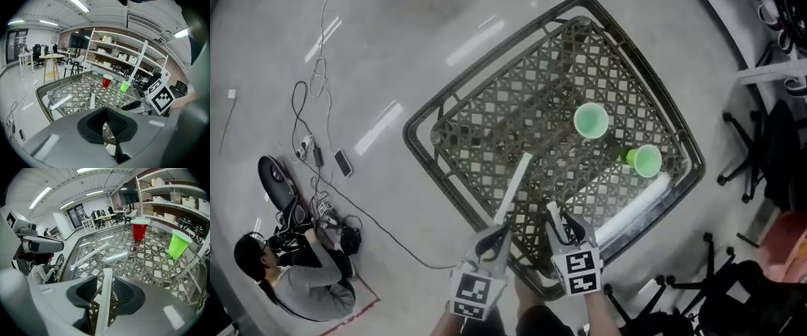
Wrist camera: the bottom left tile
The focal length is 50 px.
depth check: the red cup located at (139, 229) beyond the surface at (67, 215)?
No

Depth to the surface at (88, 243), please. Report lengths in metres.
0.333 m

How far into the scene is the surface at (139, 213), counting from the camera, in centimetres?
198.5 cm

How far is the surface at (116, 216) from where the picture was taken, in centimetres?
272.1 cm

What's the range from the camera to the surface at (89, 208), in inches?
160.4 in

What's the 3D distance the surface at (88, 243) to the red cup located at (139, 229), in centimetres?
29.9 cm

